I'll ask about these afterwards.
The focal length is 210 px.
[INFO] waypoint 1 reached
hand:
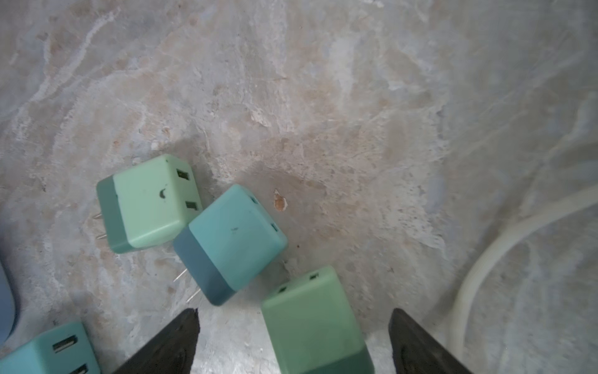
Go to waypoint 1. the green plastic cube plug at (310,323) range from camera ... 3.8 inches
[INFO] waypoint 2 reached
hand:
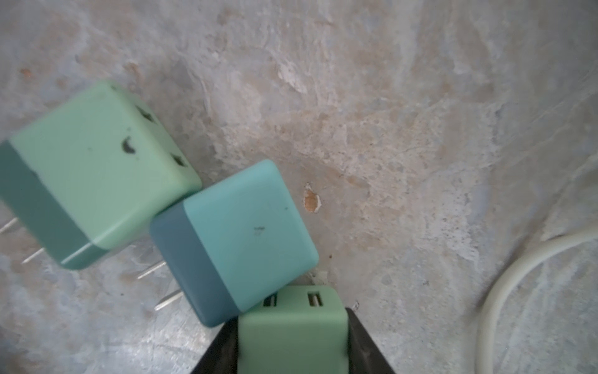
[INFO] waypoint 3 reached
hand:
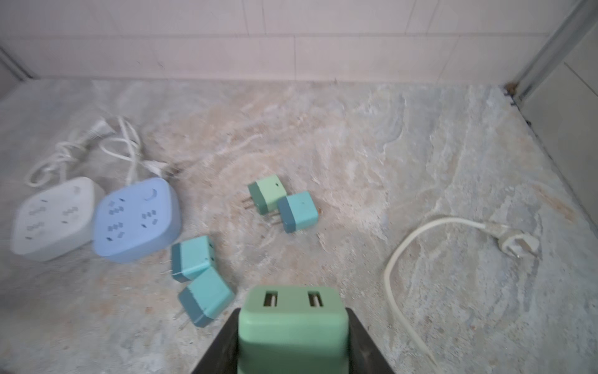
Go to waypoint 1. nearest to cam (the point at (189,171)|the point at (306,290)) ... The point at (306,290)
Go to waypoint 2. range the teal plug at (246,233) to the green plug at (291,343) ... 1.5 inches
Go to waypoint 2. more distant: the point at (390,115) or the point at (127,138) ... The point at (390,115)
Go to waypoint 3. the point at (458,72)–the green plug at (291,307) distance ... 22.9 inches
